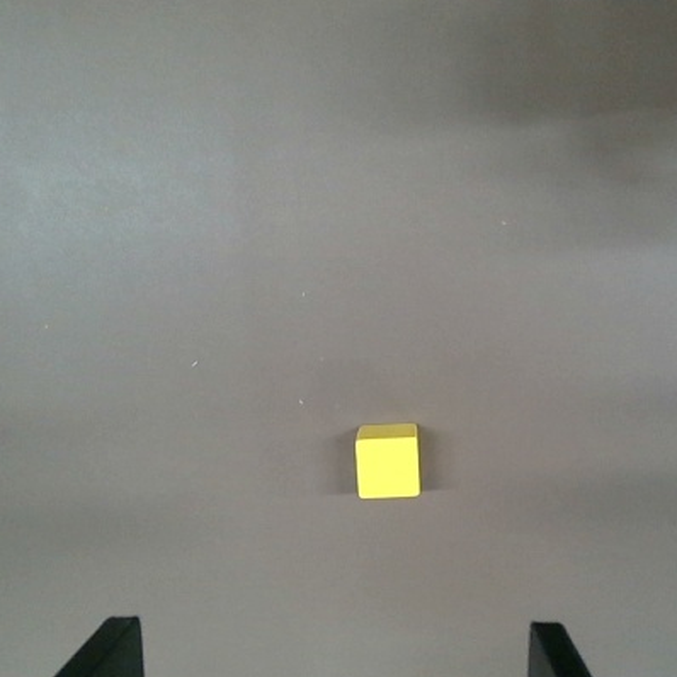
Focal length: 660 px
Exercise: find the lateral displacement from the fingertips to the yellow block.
right by 1.6 centimetres
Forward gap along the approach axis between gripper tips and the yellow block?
about 35.7 centimetres
